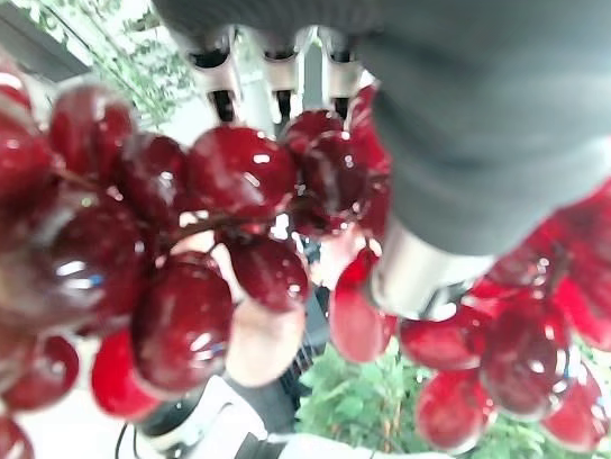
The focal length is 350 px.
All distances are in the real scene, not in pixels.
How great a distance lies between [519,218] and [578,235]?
4.9 cm

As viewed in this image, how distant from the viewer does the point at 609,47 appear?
0.041m

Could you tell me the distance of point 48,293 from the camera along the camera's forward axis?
78 millimetres

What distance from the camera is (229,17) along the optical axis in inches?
2.81

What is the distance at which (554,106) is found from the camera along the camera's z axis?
0.045 m

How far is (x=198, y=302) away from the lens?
9.8cm

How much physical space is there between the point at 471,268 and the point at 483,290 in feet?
0.160

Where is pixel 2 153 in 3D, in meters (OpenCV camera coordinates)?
(-0.060, -0.015, 0.072)

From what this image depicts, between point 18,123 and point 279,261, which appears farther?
point 279,261

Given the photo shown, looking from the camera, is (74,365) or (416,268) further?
(74,365)

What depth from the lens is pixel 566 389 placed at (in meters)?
0.096

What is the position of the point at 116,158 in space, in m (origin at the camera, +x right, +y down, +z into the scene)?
(-0.054, -0.020, 0.103)

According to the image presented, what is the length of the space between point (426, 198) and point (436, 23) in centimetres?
2.7

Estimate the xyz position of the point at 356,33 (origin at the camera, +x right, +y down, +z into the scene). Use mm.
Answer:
(9, -36, 64)

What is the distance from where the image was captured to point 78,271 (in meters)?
0.081

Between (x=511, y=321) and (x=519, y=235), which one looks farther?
(x=511, y=321)

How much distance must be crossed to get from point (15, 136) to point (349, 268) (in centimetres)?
10.0

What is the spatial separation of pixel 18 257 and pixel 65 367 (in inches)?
1.63

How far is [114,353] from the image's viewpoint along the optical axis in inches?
4.32

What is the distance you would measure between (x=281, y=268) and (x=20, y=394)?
0.247 feet

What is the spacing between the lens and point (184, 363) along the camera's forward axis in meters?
0.096
